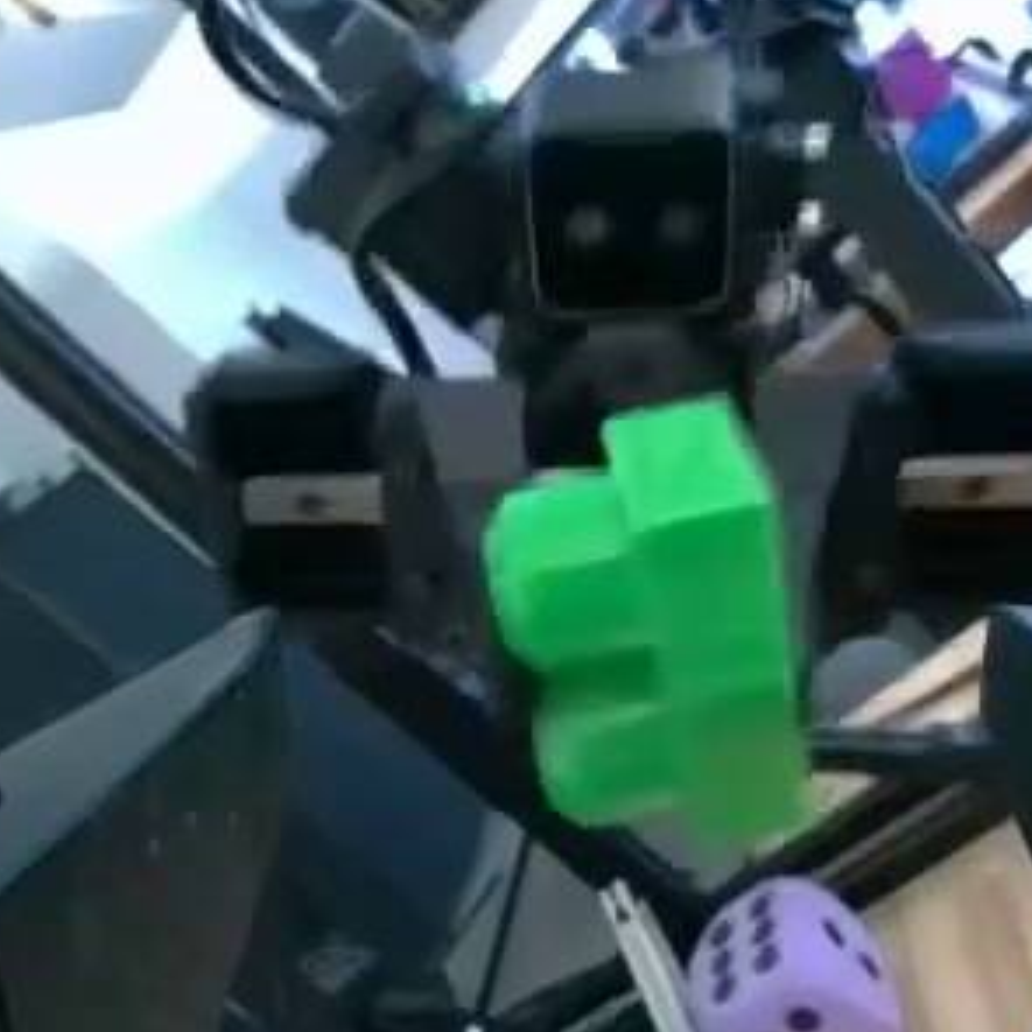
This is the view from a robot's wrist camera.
the green block located at <634, 554> grasp width = 1.5 inches
real length of the green block located at <634, 554> = 2.2 inches
the green block located at <634, 554> depth value = 5.8 inches
